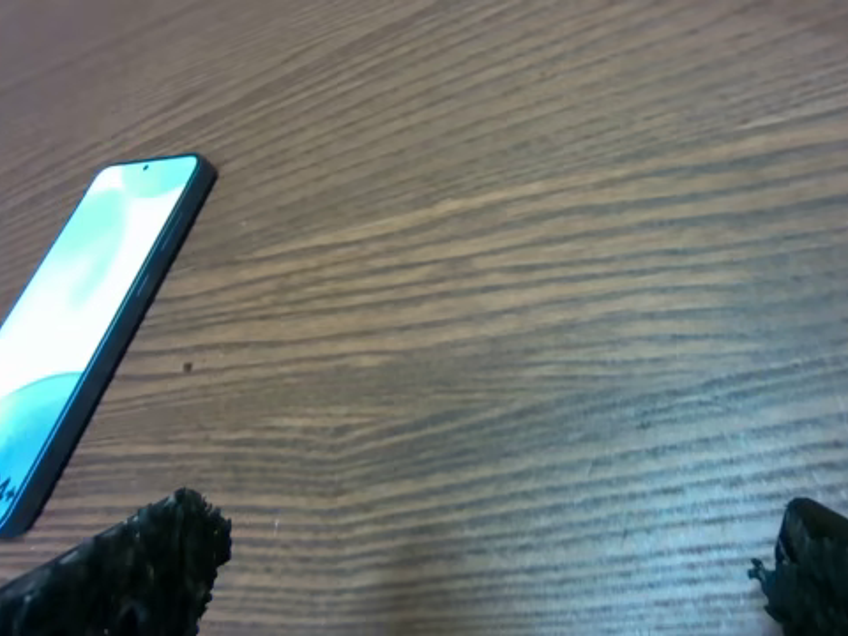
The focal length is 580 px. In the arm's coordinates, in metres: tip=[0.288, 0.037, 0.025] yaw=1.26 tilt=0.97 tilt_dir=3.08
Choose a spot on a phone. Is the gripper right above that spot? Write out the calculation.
Phone: at (15, 423)
Where the gripper would land: (558, 551)
Gap right in the picture ≈ -0.198 m
Gap up in the picture ≈ 0.047 m
Picture right, in the arm's axes = (cos(yaw), sin(yaw)) = (cos(1.26), sin(1.26)) = (0.306, 0.952)
Picture up, in the arm's axes = (-sin(yaw), cos(yaw)) = (-0.952, 0.306)
Move = gap right * picture right + gap up * picture up = -0.198 * (0.306, 0.952) + 0.047 * (-0.952, 0.306) = (-0.105, -0.174) m
Target = tip + move = (0.288, 0.037) + (-0.105, -0.174) = (0.183, -0.137) m
Length of the move = sqrt((-0.105)^2 + (-0.174)^2) = 0.203 m
Lined up (within 0.02 m)? 0.203 >= 0.02, so no
